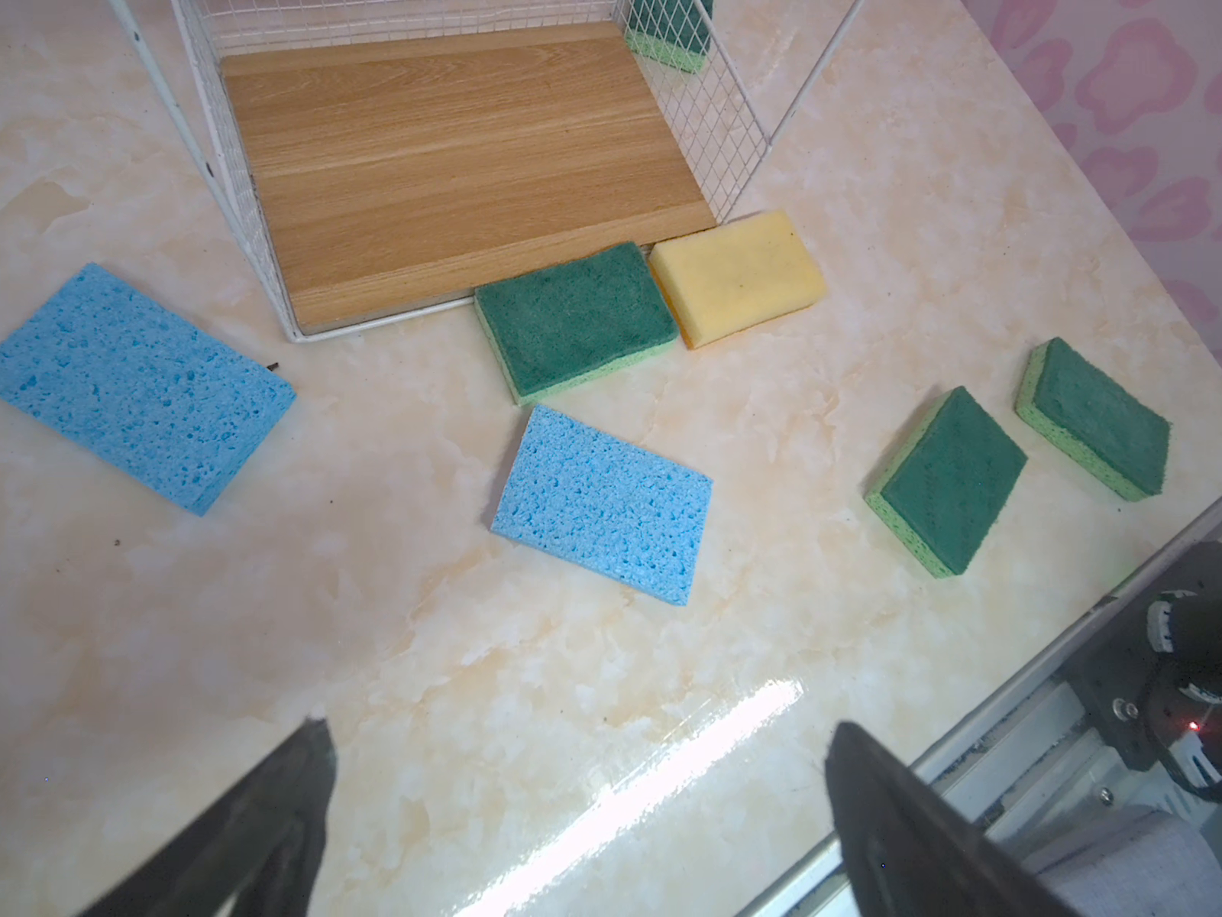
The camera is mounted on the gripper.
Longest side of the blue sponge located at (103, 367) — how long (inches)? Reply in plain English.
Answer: I'd put the blue sponge located at (103, 367) at 4.9 inches.
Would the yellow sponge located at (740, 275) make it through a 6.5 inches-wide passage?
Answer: Yes.
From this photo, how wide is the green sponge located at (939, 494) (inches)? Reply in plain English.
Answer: Around 3.0 inches across.
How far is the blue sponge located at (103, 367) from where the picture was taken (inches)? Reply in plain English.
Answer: It's 10.1 inches away.
